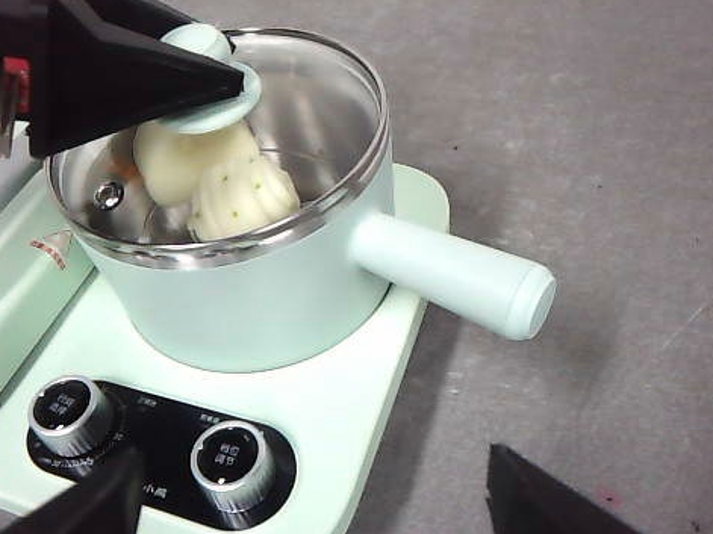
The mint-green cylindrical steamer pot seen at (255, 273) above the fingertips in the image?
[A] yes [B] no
[A]
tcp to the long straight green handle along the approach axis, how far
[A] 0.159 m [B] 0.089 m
[A]
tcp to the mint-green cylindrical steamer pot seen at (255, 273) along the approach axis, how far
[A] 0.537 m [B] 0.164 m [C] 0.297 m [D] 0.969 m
[B]
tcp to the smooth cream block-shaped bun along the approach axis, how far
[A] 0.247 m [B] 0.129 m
[A]
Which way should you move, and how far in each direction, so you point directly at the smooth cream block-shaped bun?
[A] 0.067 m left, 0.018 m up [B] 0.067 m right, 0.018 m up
[A]
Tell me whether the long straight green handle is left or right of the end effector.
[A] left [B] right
[B]
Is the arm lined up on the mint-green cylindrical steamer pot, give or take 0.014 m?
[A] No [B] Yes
[A]
